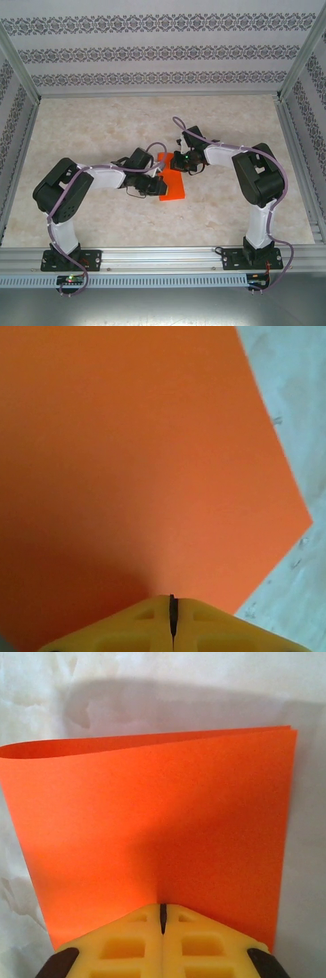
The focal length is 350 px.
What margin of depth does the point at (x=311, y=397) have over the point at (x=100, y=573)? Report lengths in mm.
58 millimetres

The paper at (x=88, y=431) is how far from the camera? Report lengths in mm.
81 millimetres

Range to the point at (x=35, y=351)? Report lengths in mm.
70 millimetres

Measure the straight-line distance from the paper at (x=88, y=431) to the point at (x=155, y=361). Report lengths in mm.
26 millimetres

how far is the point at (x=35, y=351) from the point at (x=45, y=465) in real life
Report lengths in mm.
23 millimetres

